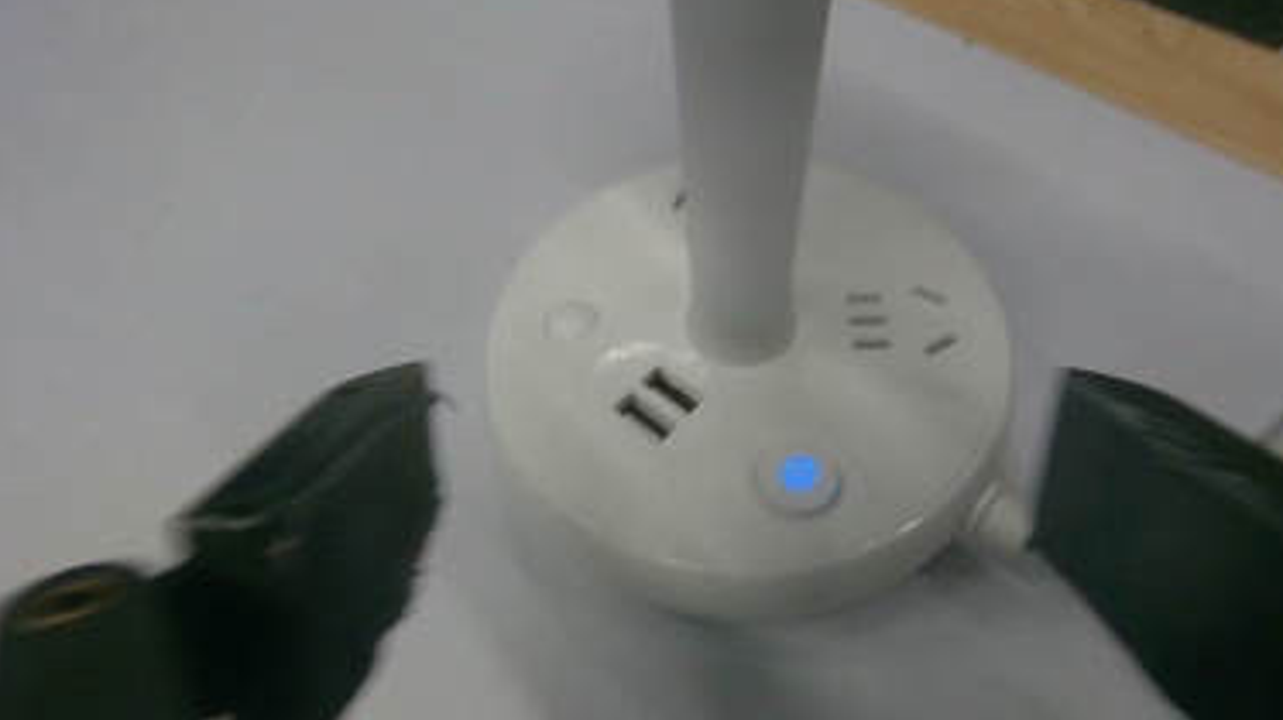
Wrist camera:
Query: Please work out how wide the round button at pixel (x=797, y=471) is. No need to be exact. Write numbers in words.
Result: Sixteen millimetres.
